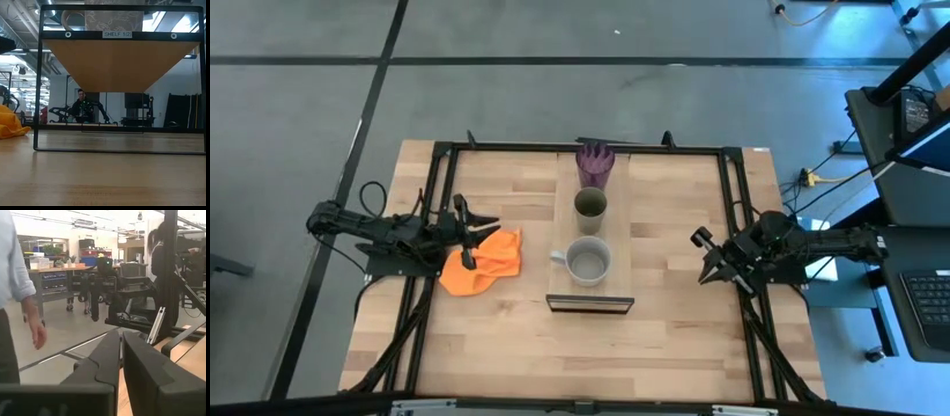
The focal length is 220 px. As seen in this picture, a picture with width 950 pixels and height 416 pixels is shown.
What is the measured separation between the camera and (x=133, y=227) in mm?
4601

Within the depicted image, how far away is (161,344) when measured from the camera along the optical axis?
734mm

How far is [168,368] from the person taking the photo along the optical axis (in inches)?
2.69

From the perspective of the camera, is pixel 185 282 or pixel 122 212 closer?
pixel 185 282

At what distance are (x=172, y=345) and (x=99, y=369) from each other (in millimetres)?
215

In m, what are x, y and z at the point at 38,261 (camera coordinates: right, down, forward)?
(-1.034, -0.833, 3.389)

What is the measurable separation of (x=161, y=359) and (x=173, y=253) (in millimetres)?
735

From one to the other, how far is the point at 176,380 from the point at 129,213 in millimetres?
5009

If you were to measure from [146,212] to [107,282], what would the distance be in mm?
4222

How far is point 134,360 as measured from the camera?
81 millimetres

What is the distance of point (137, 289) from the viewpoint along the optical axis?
95.2 cm

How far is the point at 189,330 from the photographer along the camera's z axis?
31.0 centimetres

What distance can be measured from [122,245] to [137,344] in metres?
4.839

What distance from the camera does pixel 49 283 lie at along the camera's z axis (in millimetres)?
3481

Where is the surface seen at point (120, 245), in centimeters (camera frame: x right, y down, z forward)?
(37.7, -148.6, 467.6)

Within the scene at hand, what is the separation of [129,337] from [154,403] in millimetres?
36

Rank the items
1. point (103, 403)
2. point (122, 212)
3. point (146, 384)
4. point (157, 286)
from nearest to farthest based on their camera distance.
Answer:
point (103, 403), point (146, 384), point (157, 286), point (122, 212)

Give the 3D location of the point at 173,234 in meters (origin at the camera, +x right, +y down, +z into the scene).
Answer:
(0.239, -0.266, 0.725)

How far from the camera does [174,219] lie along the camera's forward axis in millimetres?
712

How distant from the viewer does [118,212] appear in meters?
4.564

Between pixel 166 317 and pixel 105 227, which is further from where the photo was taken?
pixel 105 227

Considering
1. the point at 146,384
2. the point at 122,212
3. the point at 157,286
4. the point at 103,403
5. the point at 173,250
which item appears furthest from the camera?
the point at 122,212

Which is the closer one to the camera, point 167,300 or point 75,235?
point 167,300
